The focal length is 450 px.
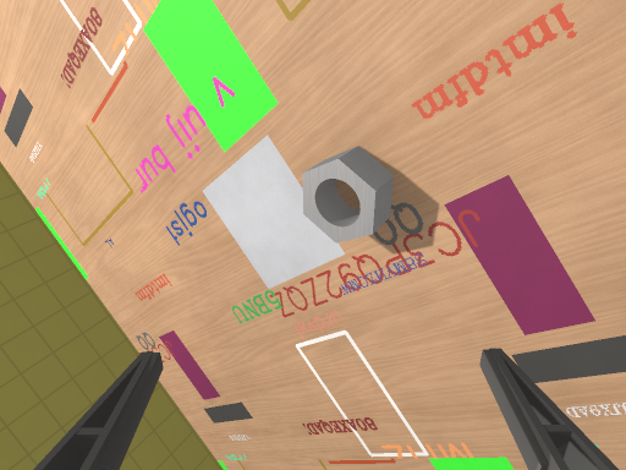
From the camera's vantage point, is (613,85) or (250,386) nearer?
(613,85)

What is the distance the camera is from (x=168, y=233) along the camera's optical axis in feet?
1.101

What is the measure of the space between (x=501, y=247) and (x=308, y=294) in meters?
0.123

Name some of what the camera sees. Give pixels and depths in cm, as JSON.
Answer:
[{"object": "nut", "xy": [334, 208], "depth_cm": 22.9}]

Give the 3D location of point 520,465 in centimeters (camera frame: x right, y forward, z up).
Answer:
(11.5, 25.0, -12.8)

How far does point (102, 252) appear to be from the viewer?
1.331ft

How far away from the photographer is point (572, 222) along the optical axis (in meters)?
0.179

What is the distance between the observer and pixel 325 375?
12.14 inches

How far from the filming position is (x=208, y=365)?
39.2 cm

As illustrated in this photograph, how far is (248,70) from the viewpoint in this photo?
0.758 ft

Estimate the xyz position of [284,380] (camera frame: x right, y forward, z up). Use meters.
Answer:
(-0.022, 0.338, -0.109)

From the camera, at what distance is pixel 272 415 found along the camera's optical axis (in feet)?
1.217

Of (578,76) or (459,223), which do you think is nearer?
(578,76)

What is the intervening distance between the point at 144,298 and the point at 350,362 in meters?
0.208

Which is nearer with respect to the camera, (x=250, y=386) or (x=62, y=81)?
(x=62, y=81)

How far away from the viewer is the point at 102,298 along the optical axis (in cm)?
44.8

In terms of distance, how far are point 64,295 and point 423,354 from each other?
517 millimetres

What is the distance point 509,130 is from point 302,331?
7.22 inches
